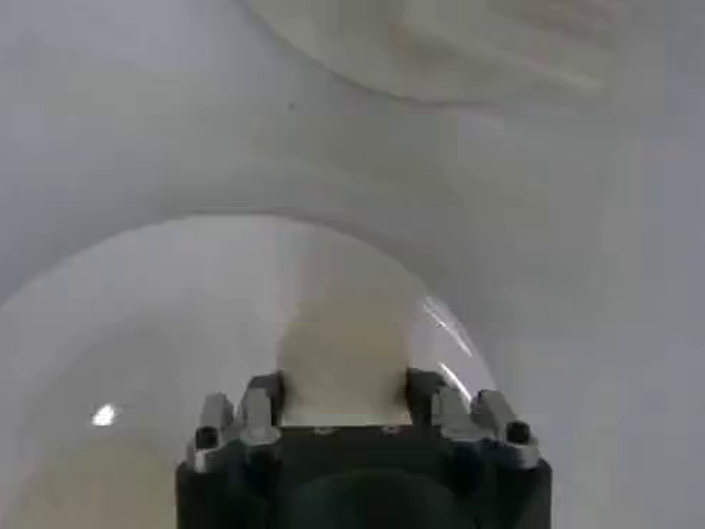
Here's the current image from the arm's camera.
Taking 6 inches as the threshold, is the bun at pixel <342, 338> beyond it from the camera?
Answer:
Yep
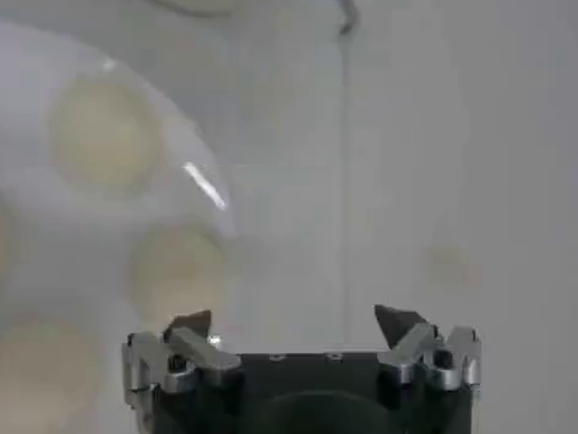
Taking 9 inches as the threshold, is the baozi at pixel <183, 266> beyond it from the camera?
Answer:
Yep
